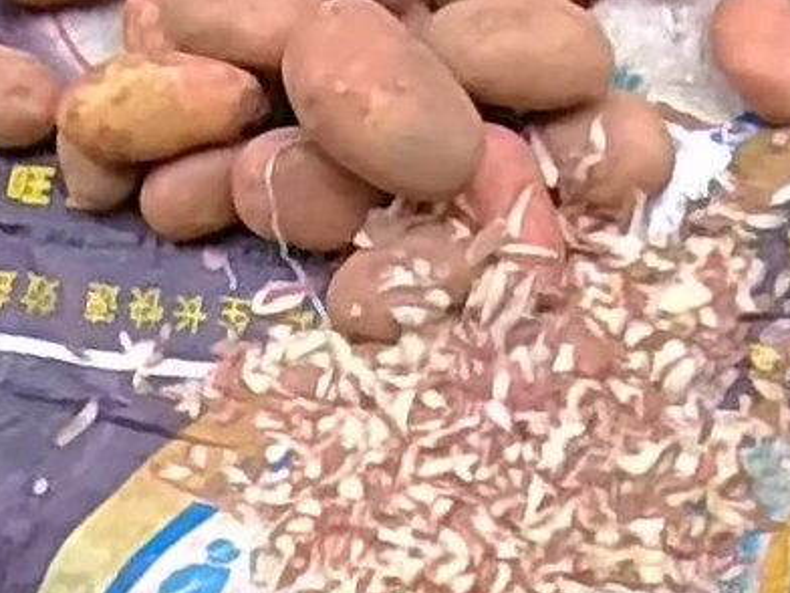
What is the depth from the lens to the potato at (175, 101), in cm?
81.9
